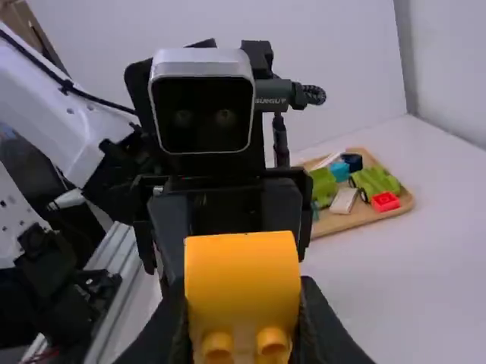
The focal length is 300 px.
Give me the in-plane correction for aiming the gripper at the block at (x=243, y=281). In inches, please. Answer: left by 0.0 in / up by 0.6 in
